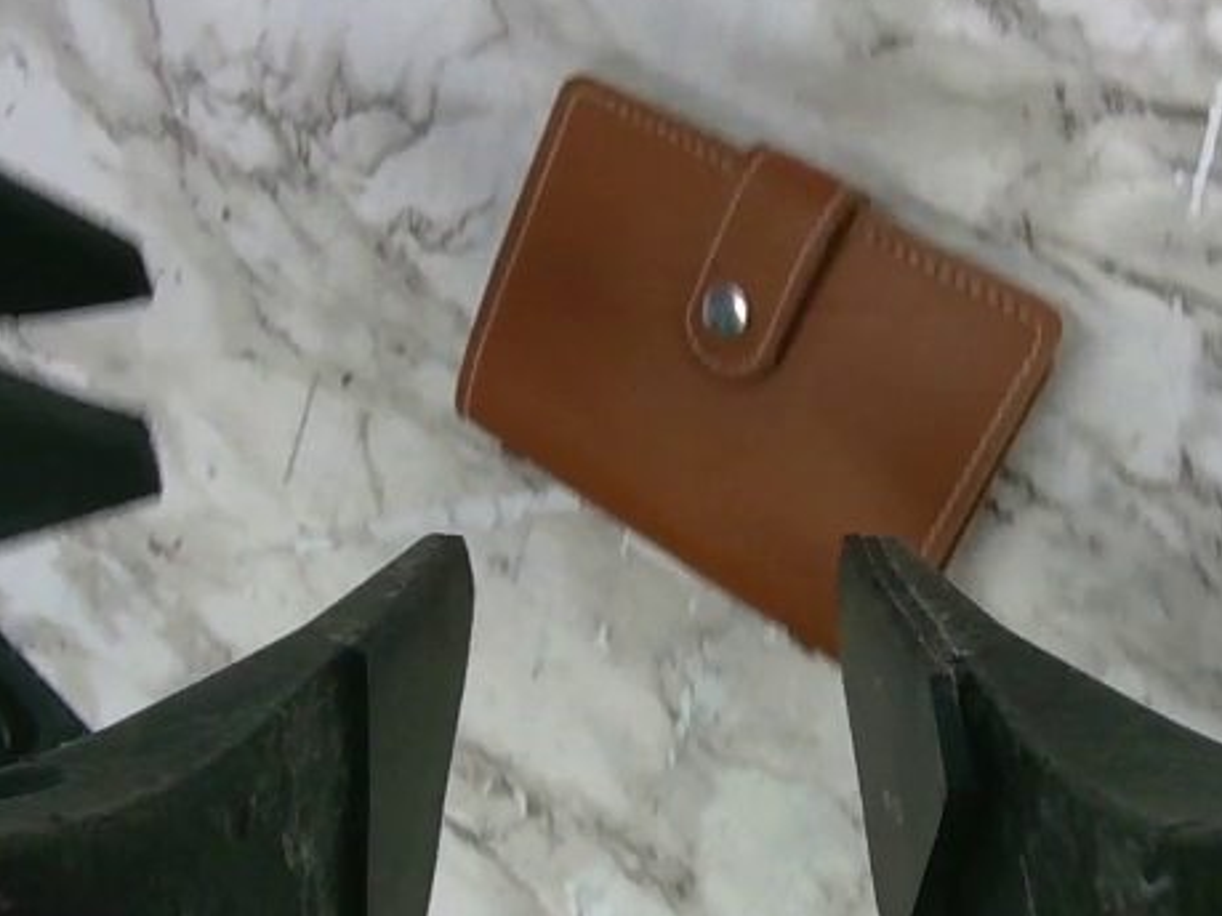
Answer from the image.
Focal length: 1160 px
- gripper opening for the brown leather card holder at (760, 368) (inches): 4.1
